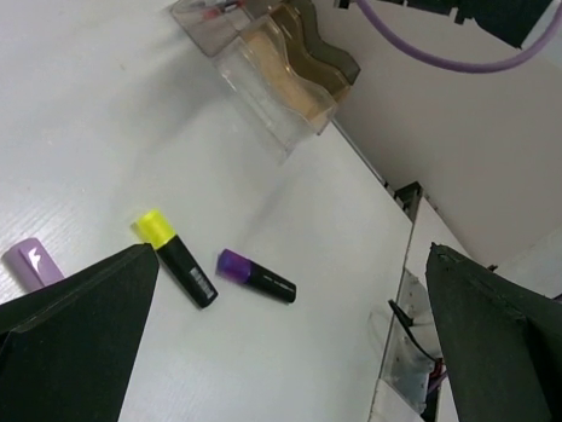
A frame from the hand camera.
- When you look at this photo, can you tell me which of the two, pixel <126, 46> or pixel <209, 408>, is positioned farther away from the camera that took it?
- pixel <126, 46>
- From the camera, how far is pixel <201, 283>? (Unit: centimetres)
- 45.9 cm
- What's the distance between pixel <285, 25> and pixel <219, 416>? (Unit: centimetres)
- 52.2 cm
